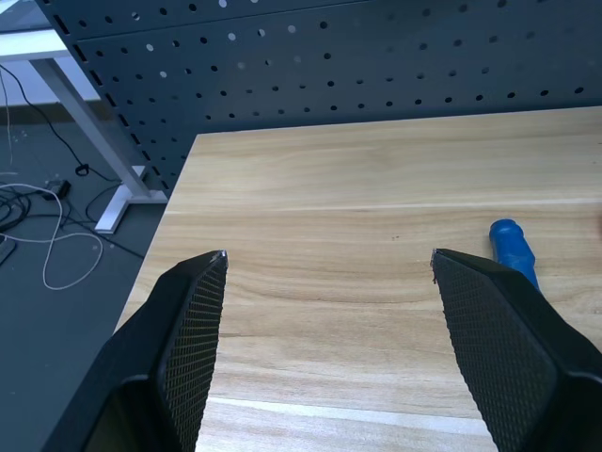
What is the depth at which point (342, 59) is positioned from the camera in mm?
309

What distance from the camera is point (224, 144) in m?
0.38

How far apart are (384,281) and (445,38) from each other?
0.19 metres

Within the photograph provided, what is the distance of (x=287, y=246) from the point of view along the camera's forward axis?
280mm

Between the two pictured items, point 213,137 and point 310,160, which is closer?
point 310,160

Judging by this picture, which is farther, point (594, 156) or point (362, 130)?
point (362, 130)

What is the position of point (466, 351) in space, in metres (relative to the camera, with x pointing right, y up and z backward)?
(0.038, -0.029, -0.085)

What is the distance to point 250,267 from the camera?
0.903 feet

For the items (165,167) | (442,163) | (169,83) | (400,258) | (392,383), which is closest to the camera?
(392,383)

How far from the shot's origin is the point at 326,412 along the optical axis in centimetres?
20.1

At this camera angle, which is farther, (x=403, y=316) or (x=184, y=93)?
(x=184, y=93)

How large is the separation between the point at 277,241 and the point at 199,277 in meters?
0.21

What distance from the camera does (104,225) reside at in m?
1.39

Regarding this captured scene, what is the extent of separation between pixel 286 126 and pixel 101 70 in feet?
0.64

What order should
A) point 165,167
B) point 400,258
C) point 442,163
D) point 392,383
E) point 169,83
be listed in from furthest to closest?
point 165,167 > point 169,83 > point 442,163 > point 400,258 > point 392,383

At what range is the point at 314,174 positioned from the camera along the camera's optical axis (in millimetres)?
320

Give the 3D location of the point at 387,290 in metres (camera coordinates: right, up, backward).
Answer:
(0.055, -0.040, -0.236)

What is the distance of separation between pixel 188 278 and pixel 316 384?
15.7 cm

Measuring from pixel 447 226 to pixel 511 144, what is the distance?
97mm

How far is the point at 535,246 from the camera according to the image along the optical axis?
23.4 centimetres

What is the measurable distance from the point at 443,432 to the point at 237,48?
1.053ft

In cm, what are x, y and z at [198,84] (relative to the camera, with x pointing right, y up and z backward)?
(-10.0, 14.0, -36.1)

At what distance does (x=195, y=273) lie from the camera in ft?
0.26
